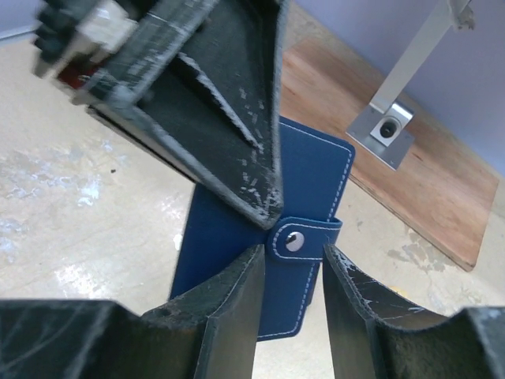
Locate the card holder with one point. Write "unknown" for anything that's not in the picture. (312,169)
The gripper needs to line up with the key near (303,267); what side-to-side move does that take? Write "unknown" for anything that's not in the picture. unknown
